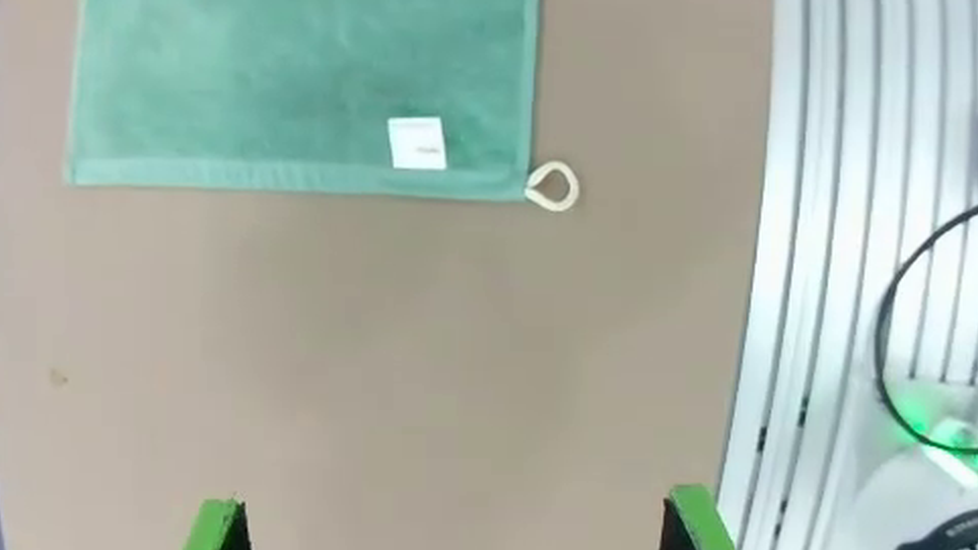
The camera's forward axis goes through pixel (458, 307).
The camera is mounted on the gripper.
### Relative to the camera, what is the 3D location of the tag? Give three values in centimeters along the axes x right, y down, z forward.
(-2.4, -9.9, 43.7)

